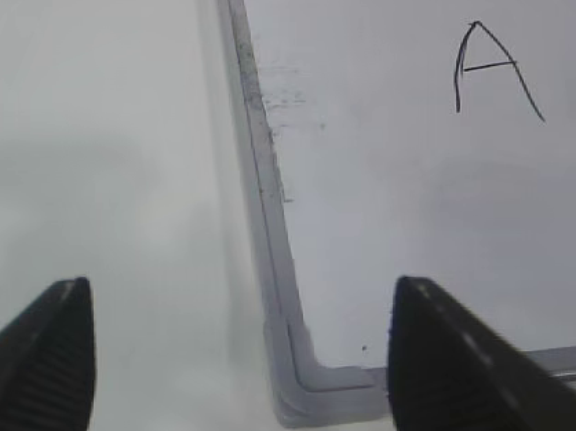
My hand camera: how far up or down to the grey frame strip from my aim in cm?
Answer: 13.5 centimeters down
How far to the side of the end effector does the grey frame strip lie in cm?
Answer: 3.5 centimeters to the right
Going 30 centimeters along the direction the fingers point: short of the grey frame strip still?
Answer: no
